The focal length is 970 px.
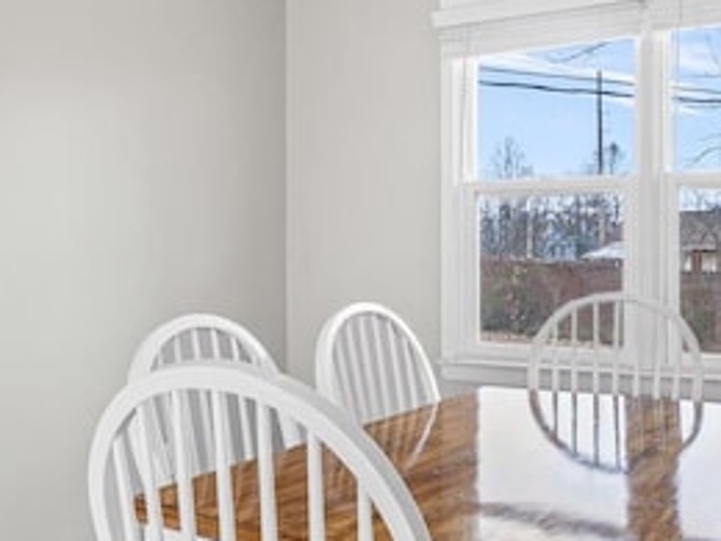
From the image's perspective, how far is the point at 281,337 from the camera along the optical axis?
4218mm

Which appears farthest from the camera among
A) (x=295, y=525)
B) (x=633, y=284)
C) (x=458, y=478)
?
(x=633, y=284)

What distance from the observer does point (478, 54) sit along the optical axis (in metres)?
3.77

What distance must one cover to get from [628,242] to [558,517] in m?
2.21

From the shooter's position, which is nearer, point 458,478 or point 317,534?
point 317,534

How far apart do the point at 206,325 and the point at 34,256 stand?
42.5 inches

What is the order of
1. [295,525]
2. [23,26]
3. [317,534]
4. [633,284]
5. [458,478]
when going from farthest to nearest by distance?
[633,284] → [23,26] → [458,478] → [295,525] → [317,534]

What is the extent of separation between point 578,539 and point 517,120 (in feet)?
8.61

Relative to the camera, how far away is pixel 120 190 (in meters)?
3.38

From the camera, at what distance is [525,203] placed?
3.78 meters

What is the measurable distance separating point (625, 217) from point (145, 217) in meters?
1.75

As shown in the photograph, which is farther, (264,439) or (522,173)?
(522,173)

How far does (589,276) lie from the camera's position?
365 centimetres

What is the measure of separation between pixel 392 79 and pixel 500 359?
48.2 inches

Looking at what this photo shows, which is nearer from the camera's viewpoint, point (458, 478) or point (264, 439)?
point (264, 439)

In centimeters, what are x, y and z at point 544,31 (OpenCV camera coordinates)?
(69, -90, 365)

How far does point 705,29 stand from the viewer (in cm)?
340

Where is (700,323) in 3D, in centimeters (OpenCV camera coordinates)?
(119, 18, 343)

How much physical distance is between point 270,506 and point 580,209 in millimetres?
2750

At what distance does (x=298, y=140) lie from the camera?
4.23m

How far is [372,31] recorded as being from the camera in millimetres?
4019

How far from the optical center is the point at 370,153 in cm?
404

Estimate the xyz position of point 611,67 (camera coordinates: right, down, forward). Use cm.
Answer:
(92, -75, 360)
